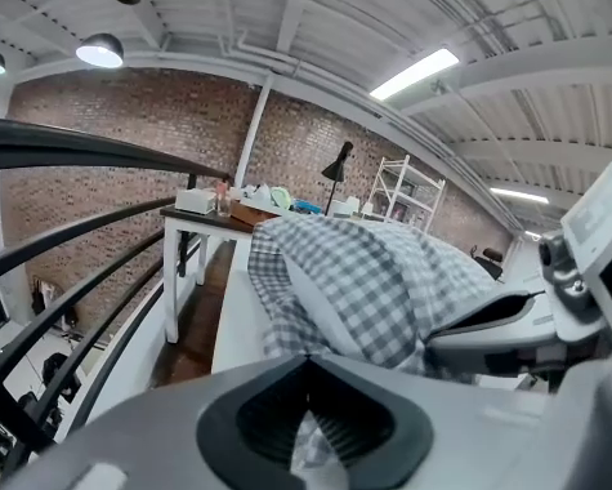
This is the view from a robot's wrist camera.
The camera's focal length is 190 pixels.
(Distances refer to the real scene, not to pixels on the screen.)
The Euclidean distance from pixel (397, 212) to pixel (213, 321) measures 3.44 m.
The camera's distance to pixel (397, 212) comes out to 3.44 m.
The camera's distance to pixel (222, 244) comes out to 2.59 m.
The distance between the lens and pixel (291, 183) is 2.94 m.
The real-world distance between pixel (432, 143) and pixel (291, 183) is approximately 2.49 m.
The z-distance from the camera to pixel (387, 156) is 3.15 m.
